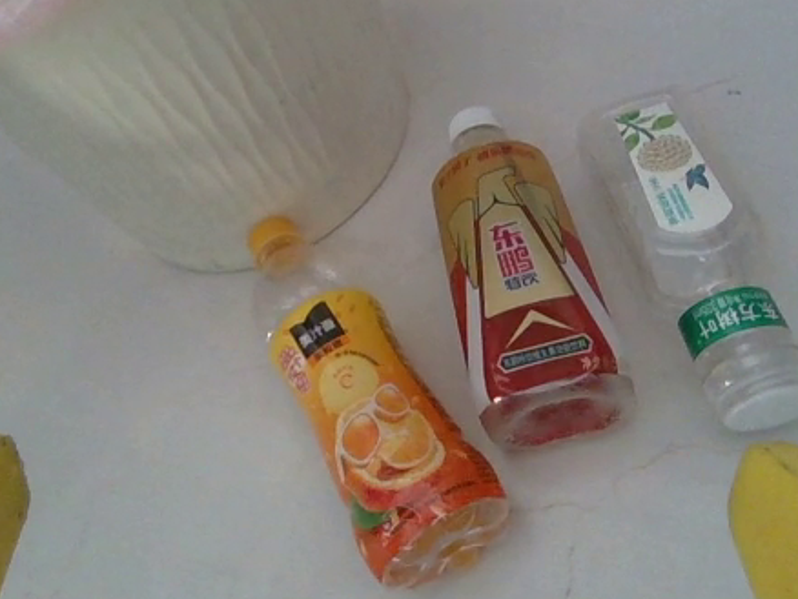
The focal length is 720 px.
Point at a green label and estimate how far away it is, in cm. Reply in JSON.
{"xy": [735, 317], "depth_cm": 28.9}
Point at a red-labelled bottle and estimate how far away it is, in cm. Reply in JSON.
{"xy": [527, 284], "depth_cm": 31.0}
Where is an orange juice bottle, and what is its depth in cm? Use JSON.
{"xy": [379, 437], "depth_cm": 29.8}
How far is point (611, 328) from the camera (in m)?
0.295
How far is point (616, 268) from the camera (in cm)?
37.0
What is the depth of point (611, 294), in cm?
36.3
